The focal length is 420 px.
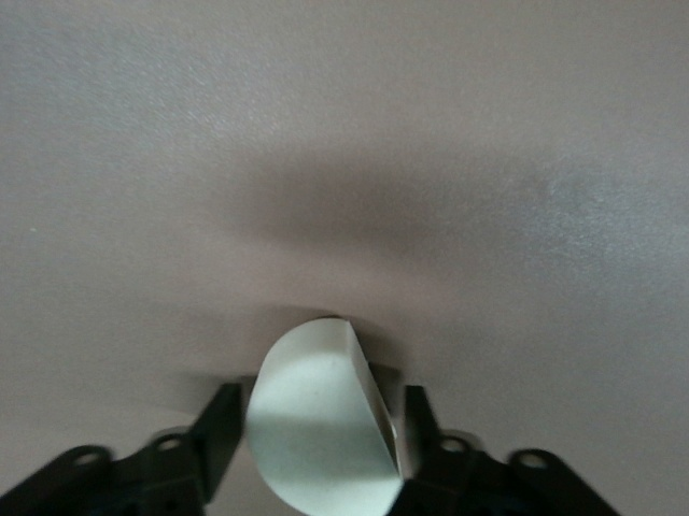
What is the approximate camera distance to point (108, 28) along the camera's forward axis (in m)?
0.125

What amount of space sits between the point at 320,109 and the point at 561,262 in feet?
0.326

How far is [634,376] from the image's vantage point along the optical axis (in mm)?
161

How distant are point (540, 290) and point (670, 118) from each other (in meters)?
0.070

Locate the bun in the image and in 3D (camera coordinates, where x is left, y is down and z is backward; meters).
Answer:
[320, 415], at (0.008, 0.045, -0.123)

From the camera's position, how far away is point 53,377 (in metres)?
0.152

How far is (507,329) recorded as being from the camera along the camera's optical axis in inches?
6.05

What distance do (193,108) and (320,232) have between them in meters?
0.057

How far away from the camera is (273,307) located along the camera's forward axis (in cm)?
14.9

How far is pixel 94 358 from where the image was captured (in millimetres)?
151

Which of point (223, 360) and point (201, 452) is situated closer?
point (201, 452)

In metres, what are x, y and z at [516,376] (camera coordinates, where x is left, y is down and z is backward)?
(-0.064, 0.044, -0.159)

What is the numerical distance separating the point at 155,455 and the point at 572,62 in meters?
0.170

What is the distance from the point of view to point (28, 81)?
0.419 feet

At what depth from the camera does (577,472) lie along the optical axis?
171mm

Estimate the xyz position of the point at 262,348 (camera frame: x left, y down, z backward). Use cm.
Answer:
(3.1, 3.2, -15.2)

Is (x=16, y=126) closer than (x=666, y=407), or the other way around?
(x=16, y=126)
